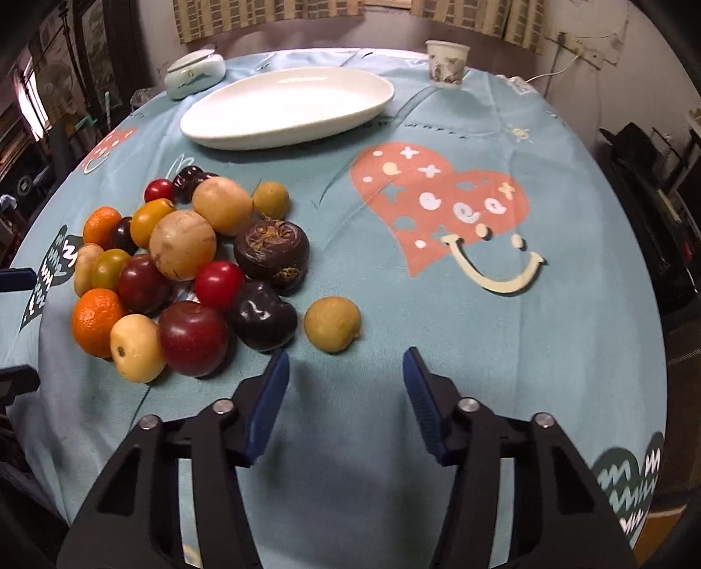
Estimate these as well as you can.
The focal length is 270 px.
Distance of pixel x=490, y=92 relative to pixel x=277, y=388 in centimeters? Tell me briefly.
About 51.9 centimetres apart.
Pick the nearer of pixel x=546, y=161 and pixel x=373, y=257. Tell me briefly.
Pixel x=373, y=257, by the look of it.
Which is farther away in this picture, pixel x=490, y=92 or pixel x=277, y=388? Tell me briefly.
It would be pixel x=490, y=92.
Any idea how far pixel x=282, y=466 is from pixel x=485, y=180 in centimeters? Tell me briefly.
The distance is about 25.3 centimetres.
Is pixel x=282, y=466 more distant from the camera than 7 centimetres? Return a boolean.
true
